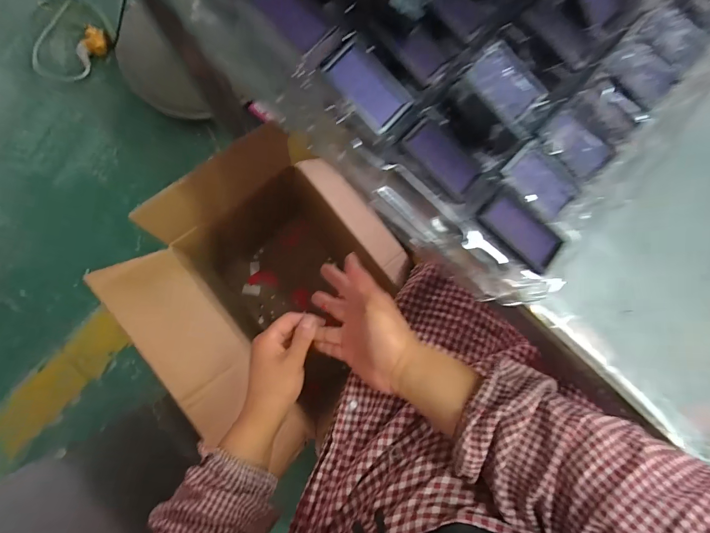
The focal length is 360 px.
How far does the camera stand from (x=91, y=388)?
0.915 meters

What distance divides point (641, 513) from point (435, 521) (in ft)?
0.418

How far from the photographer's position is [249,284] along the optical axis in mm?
974

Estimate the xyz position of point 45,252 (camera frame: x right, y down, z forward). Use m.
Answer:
(-0.912, -0.042, 1.053)

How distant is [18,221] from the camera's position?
1047 mm

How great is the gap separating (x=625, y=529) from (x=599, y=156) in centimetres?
20.7

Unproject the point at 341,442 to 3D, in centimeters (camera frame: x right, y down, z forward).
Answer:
(-1.5, 19.8, 40.2)

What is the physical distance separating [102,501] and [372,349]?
1.610 ft

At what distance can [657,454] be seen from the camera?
217 mm

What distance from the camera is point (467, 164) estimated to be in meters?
0.188

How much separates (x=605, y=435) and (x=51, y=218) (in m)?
1.360

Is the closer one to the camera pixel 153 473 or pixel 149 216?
pixel 149 216

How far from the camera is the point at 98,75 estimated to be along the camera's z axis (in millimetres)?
1045

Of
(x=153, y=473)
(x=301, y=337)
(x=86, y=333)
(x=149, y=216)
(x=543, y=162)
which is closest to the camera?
(x=543, y=162)

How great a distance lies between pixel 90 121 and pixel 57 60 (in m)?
0.199

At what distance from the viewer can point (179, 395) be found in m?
0.509

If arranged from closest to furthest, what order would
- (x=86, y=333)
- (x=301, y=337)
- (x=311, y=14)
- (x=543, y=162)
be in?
(x=311, y=14) < (x=543, y=162) < (x=301, y=337) < (x=86, y=333)

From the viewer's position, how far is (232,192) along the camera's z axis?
0.624m

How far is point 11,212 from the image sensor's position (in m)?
1.041

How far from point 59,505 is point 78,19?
132.7cm

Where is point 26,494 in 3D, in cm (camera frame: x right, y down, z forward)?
(-40.5, 28.0, 44.0)

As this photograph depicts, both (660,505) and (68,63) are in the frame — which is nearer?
(660,505)

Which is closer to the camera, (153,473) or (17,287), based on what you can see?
(153,473)
